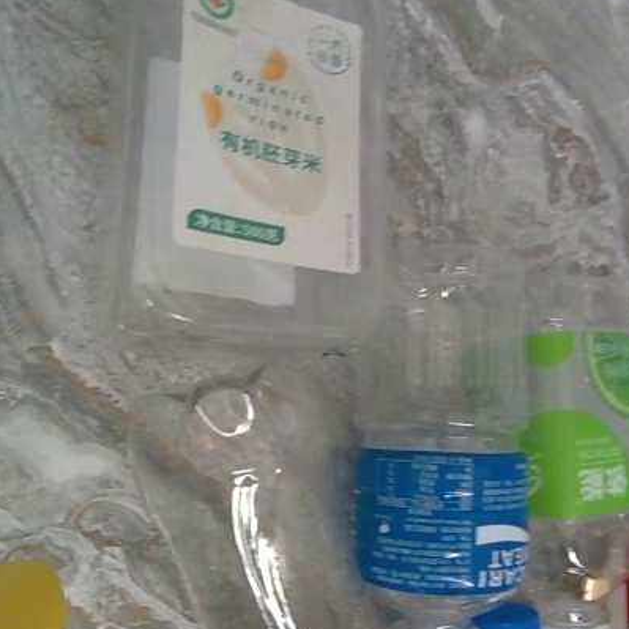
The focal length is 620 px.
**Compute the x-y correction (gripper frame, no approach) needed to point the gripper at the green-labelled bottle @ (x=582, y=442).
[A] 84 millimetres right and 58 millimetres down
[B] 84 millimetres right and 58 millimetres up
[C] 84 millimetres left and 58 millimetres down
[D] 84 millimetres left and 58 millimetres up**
[A]

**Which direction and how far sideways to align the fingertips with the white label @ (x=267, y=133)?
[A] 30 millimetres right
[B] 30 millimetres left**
[B]

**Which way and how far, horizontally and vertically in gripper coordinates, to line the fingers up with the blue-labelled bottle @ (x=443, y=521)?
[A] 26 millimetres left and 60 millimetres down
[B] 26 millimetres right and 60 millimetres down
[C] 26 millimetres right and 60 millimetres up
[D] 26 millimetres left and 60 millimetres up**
[B]

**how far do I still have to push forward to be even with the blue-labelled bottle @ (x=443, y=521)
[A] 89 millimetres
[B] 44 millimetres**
[A]

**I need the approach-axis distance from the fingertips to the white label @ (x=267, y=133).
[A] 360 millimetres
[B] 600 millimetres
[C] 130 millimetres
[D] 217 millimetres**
[C]

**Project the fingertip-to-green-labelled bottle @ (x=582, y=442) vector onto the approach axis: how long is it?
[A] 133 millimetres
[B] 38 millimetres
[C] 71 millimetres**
[A]

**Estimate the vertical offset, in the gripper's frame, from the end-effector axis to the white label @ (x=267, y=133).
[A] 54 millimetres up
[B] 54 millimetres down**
[A]

